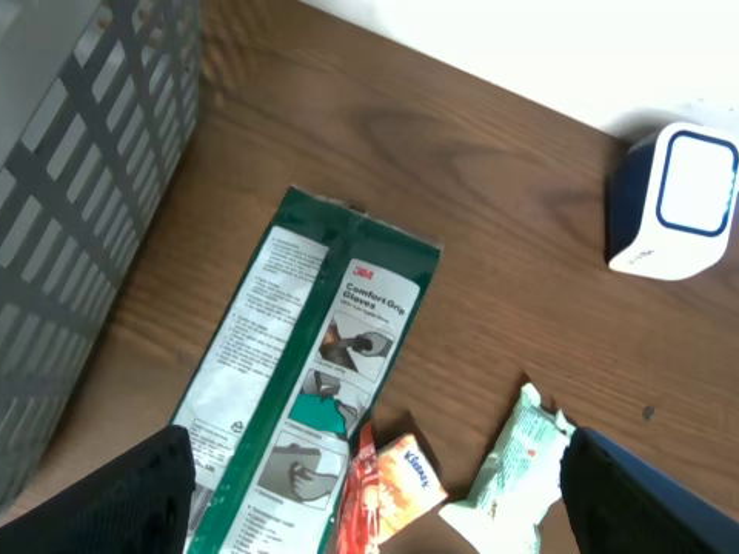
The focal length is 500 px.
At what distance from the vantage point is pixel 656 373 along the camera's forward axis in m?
0.456

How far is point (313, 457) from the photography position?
0.344 meters

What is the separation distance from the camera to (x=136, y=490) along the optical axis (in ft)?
0.248

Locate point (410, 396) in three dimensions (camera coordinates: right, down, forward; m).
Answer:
(0.033, 0.096, 0.404)

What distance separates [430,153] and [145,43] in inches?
11.44

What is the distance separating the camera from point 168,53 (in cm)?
25.9

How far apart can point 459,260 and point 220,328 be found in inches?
8.27

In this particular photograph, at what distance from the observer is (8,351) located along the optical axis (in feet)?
0.660

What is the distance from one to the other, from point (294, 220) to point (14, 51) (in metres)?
0.284

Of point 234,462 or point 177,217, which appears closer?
point 234,462

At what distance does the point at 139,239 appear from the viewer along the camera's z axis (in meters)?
0.354

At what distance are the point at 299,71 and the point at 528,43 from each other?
21.1cm

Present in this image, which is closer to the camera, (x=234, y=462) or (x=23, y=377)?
(x=23, y=377)

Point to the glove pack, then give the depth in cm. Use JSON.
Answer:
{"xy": [317, 383], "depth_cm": 36.3}

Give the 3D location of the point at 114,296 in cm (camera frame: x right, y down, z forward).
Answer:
(-18.6, 1.4, 36.5)

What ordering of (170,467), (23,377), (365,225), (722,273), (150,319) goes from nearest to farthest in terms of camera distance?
(170,467), (23,377), (150,319), (365,225), (722,273)

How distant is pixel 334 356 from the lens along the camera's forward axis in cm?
37.1

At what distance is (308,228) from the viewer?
1.358 feet
